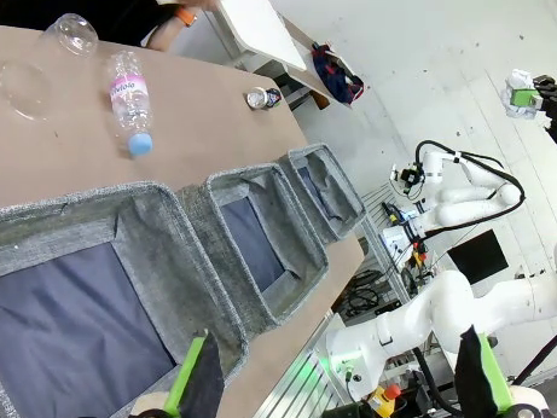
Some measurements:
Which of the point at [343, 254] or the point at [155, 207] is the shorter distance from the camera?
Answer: point at [155, 207]
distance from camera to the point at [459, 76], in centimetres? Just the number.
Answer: 347.0
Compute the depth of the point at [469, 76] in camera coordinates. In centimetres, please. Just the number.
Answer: 343.8
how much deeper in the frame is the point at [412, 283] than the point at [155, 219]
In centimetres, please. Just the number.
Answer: 178.1
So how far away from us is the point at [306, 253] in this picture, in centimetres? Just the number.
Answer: 80.7
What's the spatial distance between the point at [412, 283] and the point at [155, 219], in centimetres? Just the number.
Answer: 201.5
